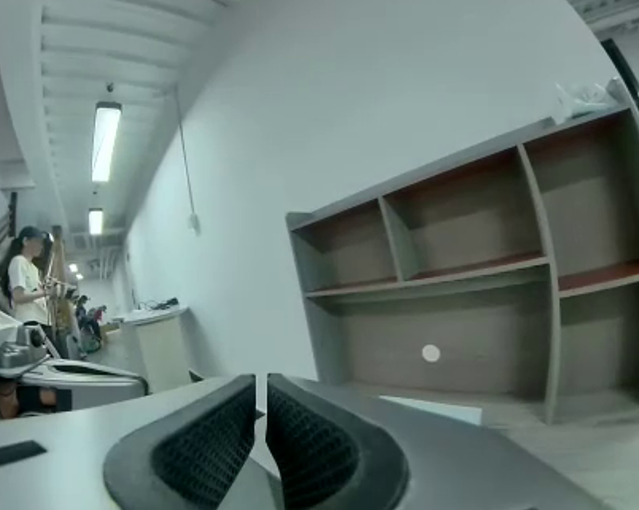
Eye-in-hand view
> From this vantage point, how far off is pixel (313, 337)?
75.5 centimetres
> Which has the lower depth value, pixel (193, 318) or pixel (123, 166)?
Pixel (193, 318)
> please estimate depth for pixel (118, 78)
122.5 centimetres
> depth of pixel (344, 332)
83.4 centimetres
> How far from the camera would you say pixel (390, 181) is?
69.5 centimetres
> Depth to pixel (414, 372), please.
68.8 centimetres
